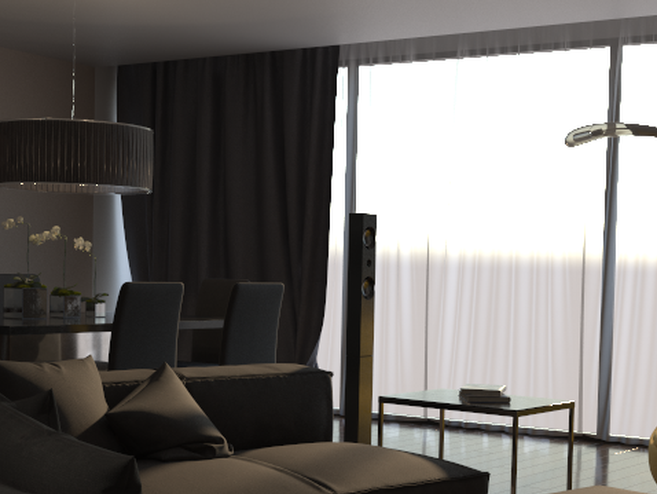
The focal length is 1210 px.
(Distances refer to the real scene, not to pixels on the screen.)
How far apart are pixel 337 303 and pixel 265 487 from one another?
5045 millimetres

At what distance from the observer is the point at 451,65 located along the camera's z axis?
8.08m

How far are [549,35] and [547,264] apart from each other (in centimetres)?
144

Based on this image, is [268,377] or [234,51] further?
[234,51]

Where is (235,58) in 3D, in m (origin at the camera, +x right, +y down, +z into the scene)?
(-0.66, -1.34, 8.79)

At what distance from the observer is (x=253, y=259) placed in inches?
344

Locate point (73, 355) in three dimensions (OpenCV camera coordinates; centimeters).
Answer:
(-129, 55, 609)

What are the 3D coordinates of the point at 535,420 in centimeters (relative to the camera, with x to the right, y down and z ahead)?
(132, 111, 765)

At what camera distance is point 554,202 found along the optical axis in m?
7.61

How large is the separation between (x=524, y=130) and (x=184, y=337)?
115 inches

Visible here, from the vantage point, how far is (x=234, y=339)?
5.78 meters

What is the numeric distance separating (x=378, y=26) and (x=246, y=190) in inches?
73.7

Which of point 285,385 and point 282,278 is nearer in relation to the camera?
point 285,385

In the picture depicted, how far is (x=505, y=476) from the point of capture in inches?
241

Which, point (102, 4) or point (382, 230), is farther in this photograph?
point (382, 230)

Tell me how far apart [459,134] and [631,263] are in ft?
4.69

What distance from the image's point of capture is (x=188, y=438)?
12.1 feet

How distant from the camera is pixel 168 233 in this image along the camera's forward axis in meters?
9.10

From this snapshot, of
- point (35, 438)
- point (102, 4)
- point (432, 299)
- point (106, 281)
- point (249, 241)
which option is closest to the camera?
point (35, 438)

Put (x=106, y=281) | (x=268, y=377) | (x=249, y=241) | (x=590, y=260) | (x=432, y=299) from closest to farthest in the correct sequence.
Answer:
(x=268, y=377) → (x=590, y=260) → (x=432, y=299) → (x=249, y=241) → (x=106, y=281)

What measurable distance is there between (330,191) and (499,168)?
1221mm

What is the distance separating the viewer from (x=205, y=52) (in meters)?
8.45

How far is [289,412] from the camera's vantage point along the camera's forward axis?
172 inches
